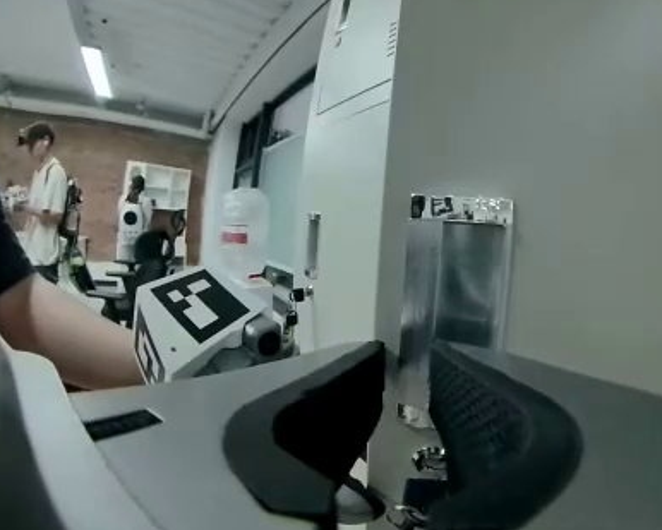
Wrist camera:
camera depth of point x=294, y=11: 1.59 meters.
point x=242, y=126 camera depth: 3.89 meters.
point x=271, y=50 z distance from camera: 1.98 meters.
